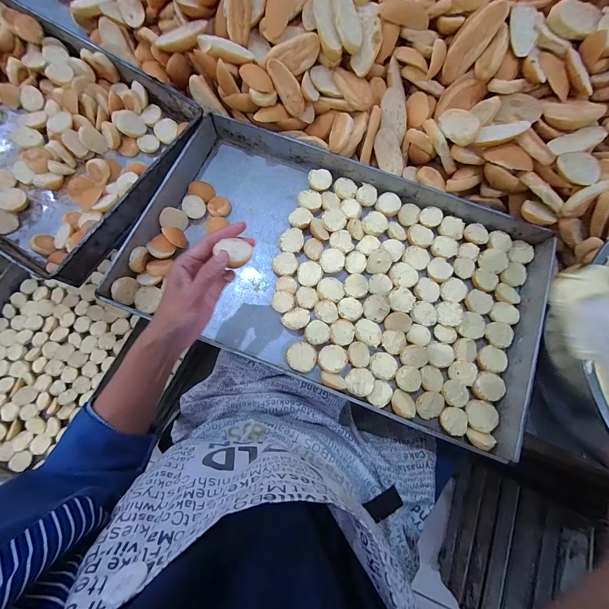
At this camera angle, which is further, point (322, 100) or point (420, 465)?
point (322, 100)

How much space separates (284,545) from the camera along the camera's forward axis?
0.18m

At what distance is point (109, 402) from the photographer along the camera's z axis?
0.30 m

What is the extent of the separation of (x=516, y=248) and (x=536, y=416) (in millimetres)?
271

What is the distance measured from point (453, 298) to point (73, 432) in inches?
20.97

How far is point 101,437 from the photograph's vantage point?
29.8cm

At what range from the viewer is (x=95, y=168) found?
47.6 cm

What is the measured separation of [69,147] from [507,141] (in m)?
0.70

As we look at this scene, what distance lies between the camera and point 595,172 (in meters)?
0.42

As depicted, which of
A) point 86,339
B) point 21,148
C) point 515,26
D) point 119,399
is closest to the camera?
point 119,399

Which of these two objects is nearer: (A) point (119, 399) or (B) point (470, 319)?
(A) point (119, 399)

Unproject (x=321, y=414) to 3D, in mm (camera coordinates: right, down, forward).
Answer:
(27, 173, 438)

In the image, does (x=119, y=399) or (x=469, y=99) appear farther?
(x=469, y=99)

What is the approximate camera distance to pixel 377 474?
417 millimetres

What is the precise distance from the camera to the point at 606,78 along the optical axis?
419 mm

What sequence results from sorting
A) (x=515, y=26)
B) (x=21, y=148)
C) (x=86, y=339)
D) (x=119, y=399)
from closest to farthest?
1. (x=119, y=399)
2. (x=515, y=26)
3. (x=21, y=148)
4. (x=86, y=339)

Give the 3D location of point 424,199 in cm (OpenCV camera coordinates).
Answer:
(20.5, -17.9, 47.6)

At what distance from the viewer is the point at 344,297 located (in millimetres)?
453

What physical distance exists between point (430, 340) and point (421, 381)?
0.07 metres

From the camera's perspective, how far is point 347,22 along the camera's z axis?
41.4cm

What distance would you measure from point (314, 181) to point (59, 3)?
682 mm

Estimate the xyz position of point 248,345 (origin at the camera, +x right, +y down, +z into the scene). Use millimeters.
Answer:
(-89, 64, 441)

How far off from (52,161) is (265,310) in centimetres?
44.0
